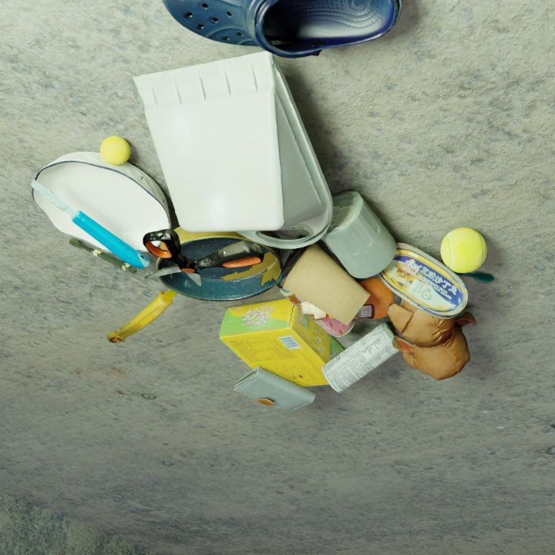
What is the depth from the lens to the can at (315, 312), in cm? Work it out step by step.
Edges: (281, 292), (353, 327)
Actual size across the line of sight ≈ 13.5 cm
Size in the image = √((353 - 281)² + (327 - 292)²) = 80 px
Focal length ≈ 710 px
Depth = focal length · actual size / size in the image = 710 · 13.5 / 80 = 119.8 cm
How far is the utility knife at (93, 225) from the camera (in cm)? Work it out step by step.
Edges: (31, 186), (147, 267)
Actual size across the line of sight ≈ 21.3 cm
Size in the image = √((147 - 31)² + (267 - 186)²) = 141 px
Depth = focal length · actual size / size in the image = 710 · 21.3 / 141 = 107.3 cm
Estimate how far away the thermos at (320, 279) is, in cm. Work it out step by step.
Edges: (294, 263), (359, 309)
Actual size across the line of sight ≈ 12.2 cm
Size in the image = √((359 - 294)² + (309 - 263)²) = 80 px
Depth = focal length · actual size / size in the image = 710 · 12.2 / 80 = 108.3 cm
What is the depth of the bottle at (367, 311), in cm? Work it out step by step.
Edges: (314, 317), (387, 314)
Actual size across the line of sight ≈ 11.9 cm
Size in the image = √((387 - 314)² + (317 - 314)²) = 73 px
Depth = focal length · actual size / size in the image = 710 · 11.9 / 73 = 115.7 cm
